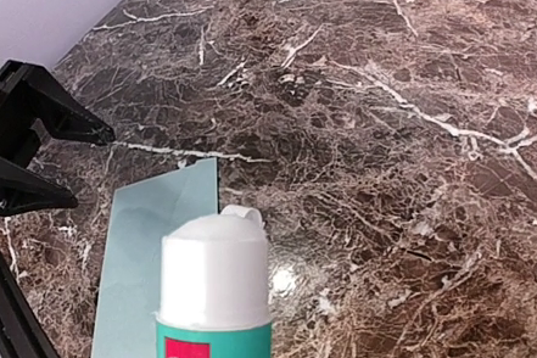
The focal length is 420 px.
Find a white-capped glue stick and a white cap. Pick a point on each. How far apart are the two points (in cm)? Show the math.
White-capped glue stick: pixel (214, 314), depth ≈ 7.1 cm
White cap: pixel (214, 256), depth ≈ 7.3 cm
Gap across the image ≈ 1.0 cm
Depth gap = 7.3 − 7.1 = 0.2 cm
Total distance = √(gap across the image² + depth gap²) = √(1.0² + 0.2²) = 1.0 cm
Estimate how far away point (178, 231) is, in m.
0.079
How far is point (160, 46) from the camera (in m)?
0.544
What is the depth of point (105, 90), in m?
0.547
